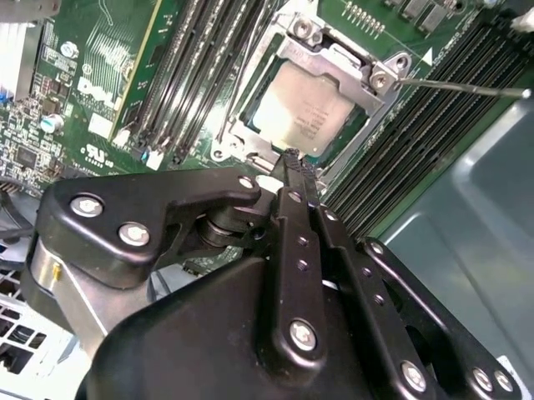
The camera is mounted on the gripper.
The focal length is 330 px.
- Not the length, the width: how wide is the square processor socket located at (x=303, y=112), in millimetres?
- roughly 44 mm
